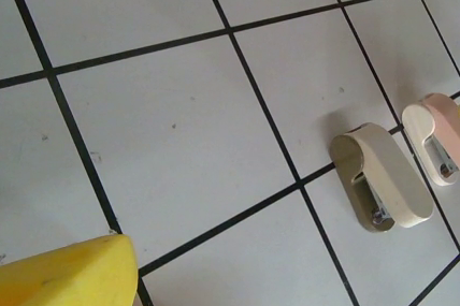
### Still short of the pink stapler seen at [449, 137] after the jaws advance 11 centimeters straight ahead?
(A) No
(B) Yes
B

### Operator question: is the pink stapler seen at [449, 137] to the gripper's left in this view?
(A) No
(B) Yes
A

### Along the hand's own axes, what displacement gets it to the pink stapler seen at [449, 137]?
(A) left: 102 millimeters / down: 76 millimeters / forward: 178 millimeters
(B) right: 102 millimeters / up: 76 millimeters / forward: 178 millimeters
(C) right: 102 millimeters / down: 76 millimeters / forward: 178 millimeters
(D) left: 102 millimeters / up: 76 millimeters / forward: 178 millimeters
C

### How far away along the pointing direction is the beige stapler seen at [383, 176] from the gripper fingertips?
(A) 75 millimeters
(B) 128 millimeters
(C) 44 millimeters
B

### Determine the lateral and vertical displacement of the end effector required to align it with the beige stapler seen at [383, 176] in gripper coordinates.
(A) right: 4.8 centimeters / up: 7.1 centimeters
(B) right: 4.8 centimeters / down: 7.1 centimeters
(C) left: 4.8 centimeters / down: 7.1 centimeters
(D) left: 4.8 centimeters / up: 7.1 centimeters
B

